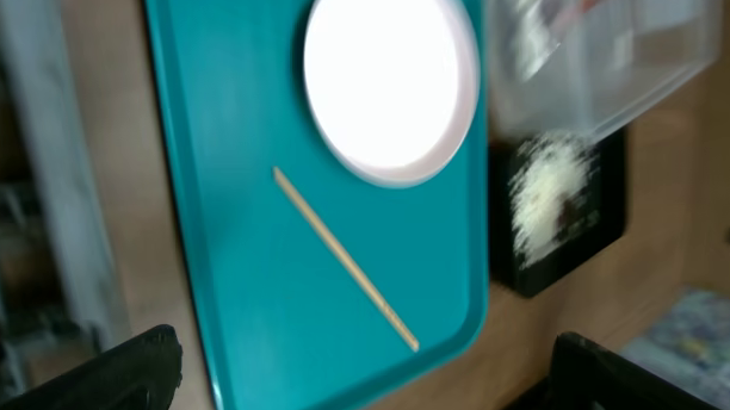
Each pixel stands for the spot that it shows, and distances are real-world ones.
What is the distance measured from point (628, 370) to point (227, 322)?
278 millimetres

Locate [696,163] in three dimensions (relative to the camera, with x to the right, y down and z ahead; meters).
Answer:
(0.697, -0.087, 0.805)

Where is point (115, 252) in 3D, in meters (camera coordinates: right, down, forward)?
(-0.162, 0.031, 0.250)

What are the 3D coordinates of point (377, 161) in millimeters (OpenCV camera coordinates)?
(11, -38, 341)

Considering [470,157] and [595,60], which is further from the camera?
[595,60]

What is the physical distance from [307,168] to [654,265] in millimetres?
775

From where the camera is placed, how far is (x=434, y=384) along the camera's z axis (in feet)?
1.438

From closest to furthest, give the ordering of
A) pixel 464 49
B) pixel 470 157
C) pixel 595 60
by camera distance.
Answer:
pixel 464 49 → pixel 470 157 → pixel 595 60

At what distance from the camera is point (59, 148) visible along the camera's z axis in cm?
21.3

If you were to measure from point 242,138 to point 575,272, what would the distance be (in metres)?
0.531

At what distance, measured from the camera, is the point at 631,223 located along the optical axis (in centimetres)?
67.1

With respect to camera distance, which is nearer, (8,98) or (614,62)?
(8,98)

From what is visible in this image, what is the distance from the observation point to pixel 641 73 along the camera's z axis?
0.530m

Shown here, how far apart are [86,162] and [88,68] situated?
56mm

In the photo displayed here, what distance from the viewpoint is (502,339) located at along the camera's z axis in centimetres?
50.1

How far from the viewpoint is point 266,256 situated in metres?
0.305

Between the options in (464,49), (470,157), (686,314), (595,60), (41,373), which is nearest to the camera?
(41,373)

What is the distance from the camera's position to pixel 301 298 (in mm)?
327

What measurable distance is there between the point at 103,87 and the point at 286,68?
4.76 inches

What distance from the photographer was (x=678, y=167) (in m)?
0.758

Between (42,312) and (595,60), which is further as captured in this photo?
(595,60)

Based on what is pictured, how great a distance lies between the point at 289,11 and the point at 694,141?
2.916 ft

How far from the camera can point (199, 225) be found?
0.897ft
